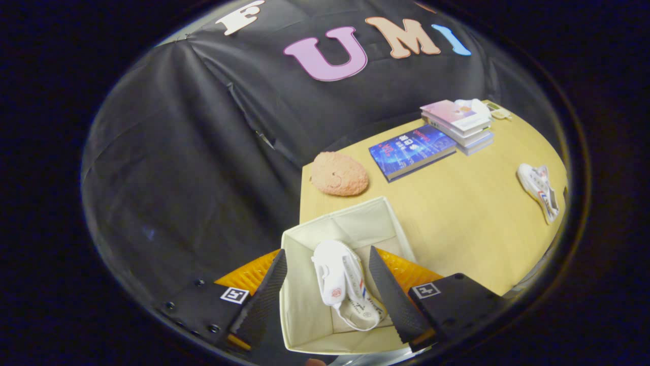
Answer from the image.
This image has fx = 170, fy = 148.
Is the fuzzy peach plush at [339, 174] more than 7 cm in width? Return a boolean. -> True
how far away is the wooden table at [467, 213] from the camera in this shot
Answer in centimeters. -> 28.1 cm, roughly.
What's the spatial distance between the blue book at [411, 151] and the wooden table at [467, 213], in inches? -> About 10.7 in.
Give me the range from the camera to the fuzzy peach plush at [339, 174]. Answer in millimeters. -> The depth is 444 mm.
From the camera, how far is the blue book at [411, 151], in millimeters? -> It's 454 mm away.
